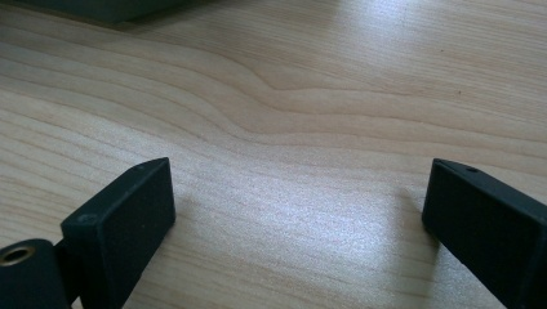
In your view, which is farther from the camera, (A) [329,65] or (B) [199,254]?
(A) [329,65]

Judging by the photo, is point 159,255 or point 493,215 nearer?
point 493,215

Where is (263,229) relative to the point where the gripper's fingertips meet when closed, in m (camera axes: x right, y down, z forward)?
(-0.013, 0.024, 0.001)

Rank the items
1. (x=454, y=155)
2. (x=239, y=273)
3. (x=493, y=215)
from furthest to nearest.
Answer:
(x=454, y=155), (x=239, y=273), (x=493, y=215)

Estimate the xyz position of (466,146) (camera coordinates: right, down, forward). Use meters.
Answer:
(0.092, -0.004, 0.133)

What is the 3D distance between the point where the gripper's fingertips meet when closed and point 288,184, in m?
0.012

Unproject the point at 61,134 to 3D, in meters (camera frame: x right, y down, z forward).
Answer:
(-0.102, -0.010, 0.134)

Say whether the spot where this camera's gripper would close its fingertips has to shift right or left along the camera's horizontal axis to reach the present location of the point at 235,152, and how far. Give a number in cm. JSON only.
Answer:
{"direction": "left", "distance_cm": 2.6}

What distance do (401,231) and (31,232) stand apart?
0.491ft

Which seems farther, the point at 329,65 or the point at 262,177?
the point at 329,65

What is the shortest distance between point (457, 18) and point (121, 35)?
8.12 inches

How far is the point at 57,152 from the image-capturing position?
12.9 centimetres

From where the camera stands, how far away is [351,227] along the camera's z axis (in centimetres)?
11.5

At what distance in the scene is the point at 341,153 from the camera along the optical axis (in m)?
0.130

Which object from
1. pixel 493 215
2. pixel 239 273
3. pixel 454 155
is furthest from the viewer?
pixel 454 155

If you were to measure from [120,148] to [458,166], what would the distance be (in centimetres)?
13.4

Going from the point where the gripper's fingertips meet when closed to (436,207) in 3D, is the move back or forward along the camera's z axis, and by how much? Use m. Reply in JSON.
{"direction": "back", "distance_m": 0.028}

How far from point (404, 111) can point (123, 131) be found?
139 millimetres

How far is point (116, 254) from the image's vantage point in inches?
2.55

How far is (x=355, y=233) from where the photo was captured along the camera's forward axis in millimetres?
114

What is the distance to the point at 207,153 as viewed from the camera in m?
0.129

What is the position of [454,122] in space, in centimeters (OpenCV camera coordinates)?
(9.0, -1.6, 13.8)

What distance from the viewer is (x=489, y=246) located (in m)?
0.067

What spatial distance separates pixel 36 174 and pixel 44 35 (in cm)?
9.7

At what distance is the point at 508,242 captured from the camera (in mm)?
62

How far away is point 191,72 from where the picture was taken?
153 mm
